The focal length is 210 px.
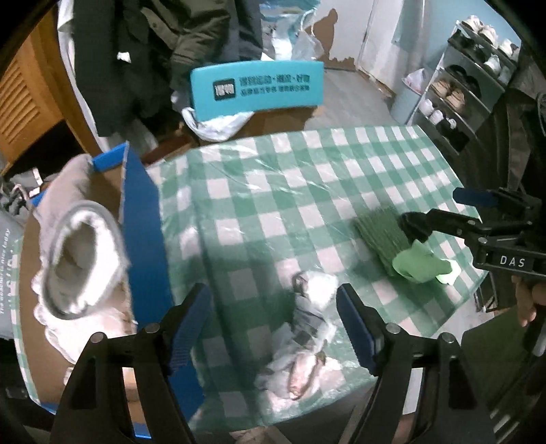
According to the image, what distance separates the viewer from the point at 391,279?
10.22 inches

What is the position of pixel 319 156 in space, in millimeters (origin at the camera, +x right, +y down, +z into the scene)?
(81, -126, 339)

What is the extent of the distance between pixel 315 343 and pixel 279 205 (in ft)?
0.62

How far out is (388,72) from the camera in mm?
1114

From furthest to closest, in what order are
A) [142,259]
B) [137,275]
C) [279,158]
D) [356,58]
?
[356,58] > [279,158] > [142,259] > [137,275]

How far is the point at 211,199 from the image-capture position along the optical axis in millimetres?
273

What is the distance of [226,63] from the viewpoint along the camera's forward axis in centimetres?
38.5

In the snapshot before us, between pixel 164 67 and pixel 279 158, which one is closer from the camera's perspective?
pixel 279 158

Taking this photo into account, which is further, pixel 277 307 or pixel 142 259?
pixel 277 307

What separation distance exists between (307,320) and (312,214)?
0.16 m

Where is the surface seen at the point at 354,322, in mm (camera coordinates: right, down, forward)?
(37, 42, 83)

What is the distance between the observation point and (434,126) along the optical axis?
788 mm

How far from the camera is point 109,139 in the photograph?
0.47 m

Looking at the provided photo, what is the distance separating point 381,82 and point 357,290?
1.82 metres

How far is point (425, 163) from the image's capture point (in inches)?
14.53

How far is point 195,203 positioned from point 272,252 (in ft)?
0.40

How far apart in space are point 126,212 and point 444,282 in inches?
16.98

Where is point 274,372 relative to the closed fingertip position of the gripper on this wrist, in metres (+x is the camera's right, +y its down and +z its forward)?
(0.003, 0.098, 0.033)

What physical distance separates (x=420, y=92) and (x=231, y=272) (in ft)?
4.50

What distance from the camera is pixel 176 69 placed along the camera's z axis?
324 mm

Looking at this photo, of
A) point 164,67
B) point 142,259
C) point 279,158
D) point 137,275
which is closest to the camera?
point 137,275

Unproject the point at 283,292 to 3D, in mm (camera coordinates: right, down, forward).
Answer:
(13, 75, 240)

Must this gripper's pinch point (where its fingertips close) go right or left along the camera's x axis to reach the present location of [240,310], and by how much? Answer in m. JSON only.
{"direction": "left", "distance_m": 0.035}

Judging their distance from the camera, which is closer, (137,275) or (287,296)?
(137,275)

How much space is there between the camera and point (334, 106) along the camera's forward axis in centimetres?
103.4

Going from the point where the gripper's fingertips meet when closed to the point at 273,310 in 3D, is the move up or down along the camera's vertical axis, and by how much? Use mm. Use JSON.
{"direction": "down", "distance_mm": 58}

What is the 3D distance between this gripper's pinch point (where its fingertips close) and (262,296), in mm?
111
